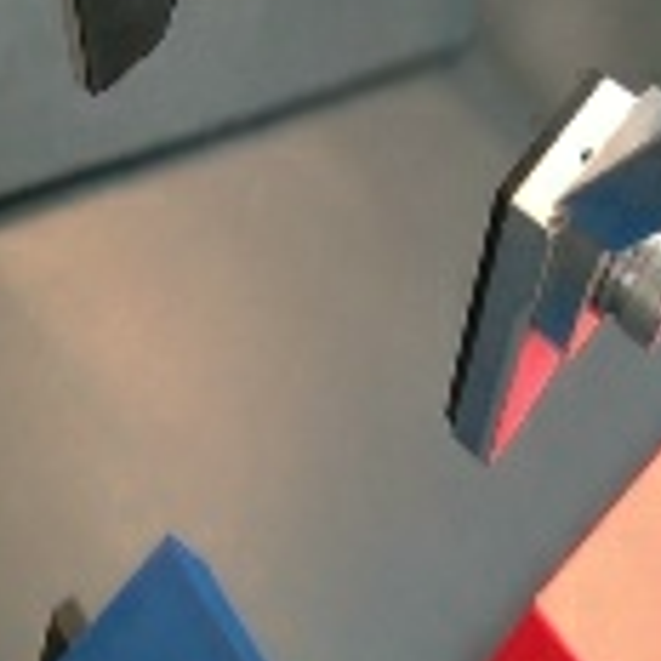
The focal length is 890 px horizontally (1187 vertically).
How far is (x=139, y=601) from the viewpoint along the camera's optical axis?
0.178 m

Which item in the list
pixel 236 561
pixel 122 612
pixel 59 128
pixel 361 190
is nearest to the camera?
pixel 122 612

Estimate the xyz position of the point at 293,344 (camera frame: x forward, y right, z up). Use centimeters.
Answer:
(37.3, -1.6, -0.5)

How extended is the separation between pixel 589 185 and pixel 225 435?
9.11 inches

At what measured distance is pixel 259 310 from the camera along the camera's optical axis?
0.376 meters

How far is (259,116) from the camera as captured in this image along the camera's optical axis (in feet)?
1.472

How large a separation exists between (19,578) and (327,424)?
0.134m

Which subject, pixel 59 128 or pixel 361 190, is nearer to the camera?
pixel 59 128

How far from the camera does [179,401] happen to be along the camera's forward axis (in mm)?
330

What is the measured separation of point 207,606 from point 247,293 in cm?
20.9

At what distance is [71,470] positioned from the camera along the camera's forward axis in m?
0.294

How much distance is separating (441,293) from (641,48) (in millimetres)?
191

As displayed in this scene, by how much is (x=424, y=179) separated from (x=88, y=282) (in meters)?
0.204

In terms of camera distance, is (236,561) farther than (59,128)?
No

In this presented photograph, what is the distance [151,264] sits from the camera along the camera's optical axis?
364 millimetres

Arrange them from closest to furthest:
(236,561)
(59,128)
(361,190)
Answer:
1. (236,561)
2. (59,128)
3. (361,190)

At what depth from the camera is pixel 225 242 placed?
1.283 feet

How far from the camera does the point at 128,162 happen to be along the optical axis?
1.290 ft

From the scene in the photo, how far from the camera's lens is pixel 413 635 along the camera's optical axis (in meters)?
0.316

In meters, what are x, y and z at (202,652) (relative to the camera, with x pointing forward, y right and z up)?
(0.174, -0.026, -0.048)

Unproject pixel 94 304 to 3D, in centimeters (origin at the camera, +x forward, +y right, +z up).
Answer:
(33.9, -9.2, 0.7)

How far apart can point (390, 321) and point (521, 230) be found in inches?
11.20
